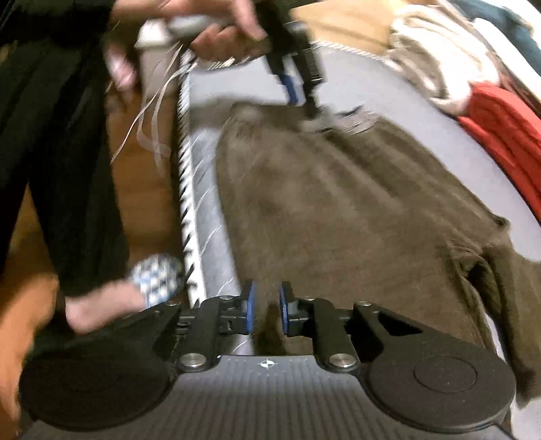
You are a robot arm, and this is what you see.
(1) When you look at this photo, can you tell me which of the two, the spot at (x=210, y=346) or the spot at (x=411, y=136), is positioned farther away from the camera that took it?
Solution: That's the spot at (x=411, y=136).
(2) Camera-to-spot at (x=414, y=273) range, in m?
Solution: I'd estimate 0.243m.
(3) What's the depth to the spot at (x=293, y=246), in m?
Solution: The camera is 0.241m from the spot at (x=293, y=246).
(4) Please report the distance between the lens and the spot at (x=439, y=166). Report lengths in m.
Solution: About 0.394m.
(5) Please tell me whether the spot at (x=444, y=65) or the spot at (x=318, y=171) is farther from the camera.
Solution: The spot at (x=444, y=65) is the more distant one.
